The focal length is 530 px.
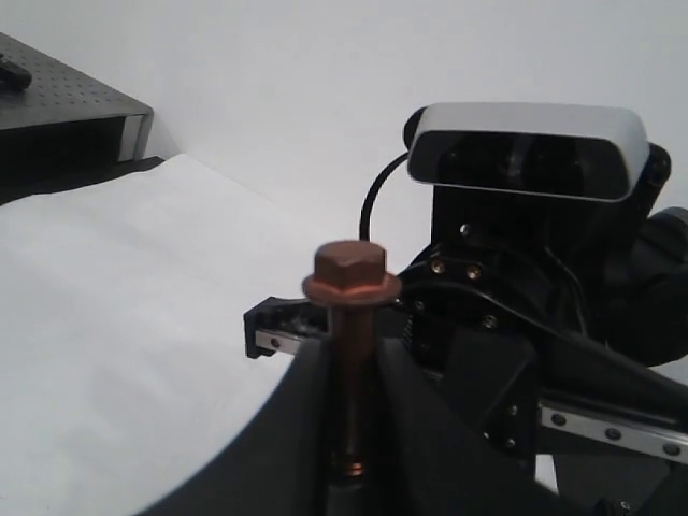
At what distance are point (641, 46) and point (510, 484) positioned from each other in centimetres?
68.9

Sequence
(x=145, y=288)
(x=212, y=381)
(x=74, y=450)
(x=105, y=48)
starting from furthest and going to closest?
(x=105, y=48) > (x=145, y=288) > (x=212, y=381) > (x=74, y=450)

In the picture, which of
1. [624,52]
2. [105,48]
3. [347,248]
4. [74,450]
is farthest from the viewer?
[105,48]

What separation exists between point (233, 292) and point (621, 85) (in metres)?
0.51

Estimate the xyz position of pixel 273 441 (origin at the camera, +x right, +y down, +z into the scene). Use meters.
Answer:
(-0.010, 0.030, 0.077)

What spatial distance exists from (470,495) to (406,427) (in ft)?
0.06

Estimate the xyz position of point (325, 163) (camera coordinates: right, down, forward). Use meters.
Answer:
(-0.028, -0.103, 0.761)

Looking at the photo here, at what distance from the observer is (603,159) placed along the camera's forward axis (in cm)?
15.9

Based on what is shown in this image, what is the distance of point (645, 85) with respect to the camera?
2.077 feet

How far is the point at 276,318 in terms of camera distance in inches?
7.86

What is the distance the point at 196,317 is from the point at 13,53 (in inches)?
21.03

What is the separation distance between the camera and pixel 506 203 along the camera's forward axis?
0.19 m

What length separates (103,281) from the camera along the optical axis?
1.597 feet

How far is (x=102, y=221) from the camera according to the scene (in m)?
0.57

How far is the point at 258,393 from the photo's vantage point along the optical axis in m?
0.44

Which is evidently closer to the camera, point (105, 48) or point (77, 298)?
point (77, 298)

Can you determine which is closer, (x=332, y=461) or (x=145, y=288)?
(x=332, y=461)

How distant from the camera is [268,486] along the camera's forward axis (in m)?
0.07

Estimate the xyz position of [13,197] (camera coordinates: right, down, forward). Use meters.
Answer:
(-0.349, -0.040, 0.565)

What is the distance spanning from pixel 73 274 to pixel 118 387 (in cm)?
14.3

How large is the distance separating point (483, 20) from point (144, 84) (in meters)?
0.48

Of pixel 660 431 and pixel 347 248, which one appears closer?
pixel 347 248

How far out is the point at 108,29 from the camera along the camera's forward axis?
76.7cm
